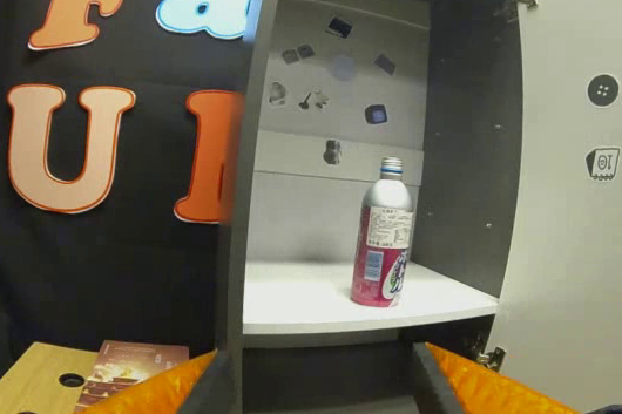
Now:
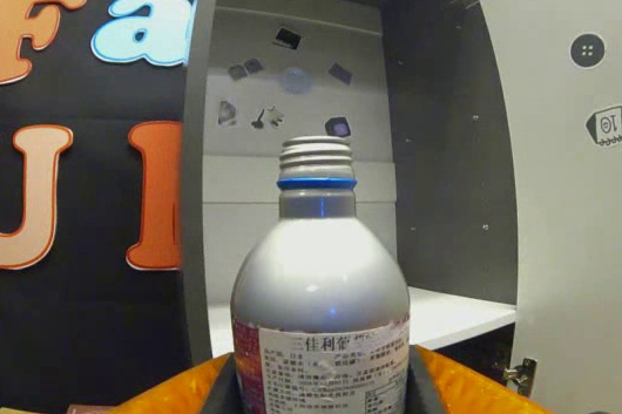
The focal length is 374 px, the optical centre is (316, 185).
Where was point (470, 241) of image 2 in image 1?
[474, 234]
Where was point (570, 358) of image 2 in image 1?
[537, 357]
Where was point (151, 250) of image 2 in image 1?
[197, 204]
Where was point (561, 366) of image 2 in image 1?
[522, 358]
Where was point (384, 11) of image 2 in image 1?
[434, 6]
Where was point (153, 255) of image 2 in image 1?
[198, 208]
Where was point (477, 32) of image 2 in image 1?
[511, 48]
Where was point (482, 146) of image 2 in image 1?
[498, 153]
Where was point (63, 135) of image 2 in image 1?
[127, 97]
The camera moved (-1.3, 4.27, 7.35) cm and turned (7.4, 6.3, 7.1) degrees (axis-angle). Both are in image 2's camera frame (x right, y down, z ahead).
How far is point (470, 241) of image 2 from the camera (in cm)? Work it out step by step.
Match in image 1: (474, 234)
Lens distortion: too large to triangulate
Estimated depth ≈ 45.4 cm
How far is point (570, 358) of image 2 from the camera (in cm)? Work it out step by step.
Match in image 1: (537, 357)
Lens distortion: too large to triangulate
Estimated depth ≈ 28.0 cm
